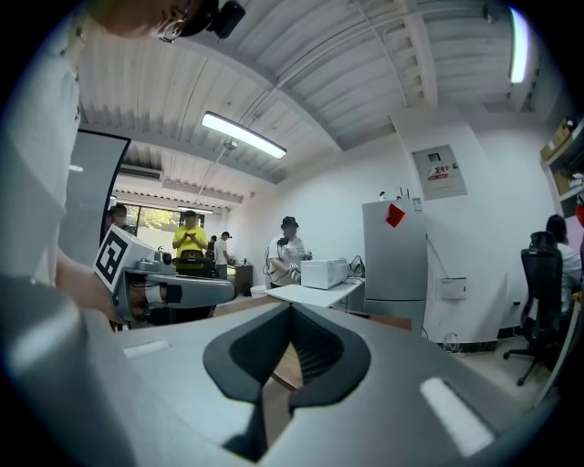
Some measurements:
Question: How far is the spot at pixel (211,144) from where the picture was taken? Reply in plain English.
Answer: The distance between the lens and the spot at pixel (211,144) is 2.02 m.

Question: How far is the spot at pixel (273,187) from where the picture was taken? Reply in plain English.
Answer: The distance between the lens and the spot at pixel (273,187) is 3.35 m.

Question: How far is the spot at pixel (193,164) from where the picture was taken? Reply in plain English.
Answer: The distance between the lens and the spot at pixel (193,164) is 2.49 m.

Question: How far is the spot at pixel (272,202) from where the picture was taken? Reply in plain English.
Answer: The distance between the lens and the spot at pixel (272,202) is 3.30 m.

Question: How far is the spot at pixel (234,138) from where the picture was taken? Reply in plain English.
Answer: The distance between the lens and the spot at pixel (234,138) is 1.96 m.

Question: How far is the spot at pixel (388,239) from where the picture was taken? Reply in plain English.
Answer: The distance between the lens and the spot at pixel (388,239) is 1.01 m.

